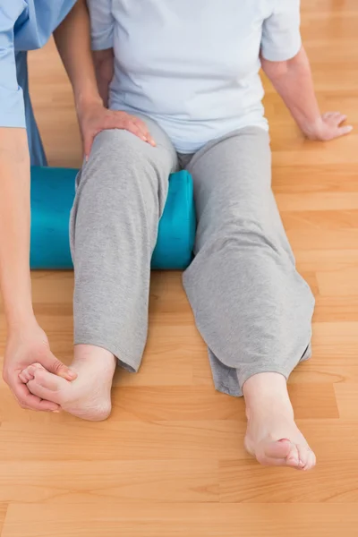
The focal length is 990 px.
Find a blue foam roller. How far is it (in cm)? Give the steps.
Location: (58, 217)
Edges: (31, 215), (194, 227)
Apparent size = sqrt((194 - 31)^2 + (227 - 215)^2) = 163 px
Actual size: about 36.2 cm
Depth = focal length * actual size / apparent size = 990 * 36.2 / 163 = 219.9 cm
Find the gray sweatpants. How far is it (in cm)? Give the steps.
Location: (221, 268)
Edges: (89, 157), (302, 359)
Apparent size = sqrt((302 - 89)^2 + (359 - 157)^2) = 294 px
Actual size: about 59.8 cm
Depth = focal length * actual size / apparent size = 990 * 59.8 / 294 = 201.4 cm
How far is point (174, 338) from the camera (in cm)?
211.3
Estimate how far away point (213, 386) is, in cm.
200.6
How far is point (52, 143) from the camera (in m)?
2.764
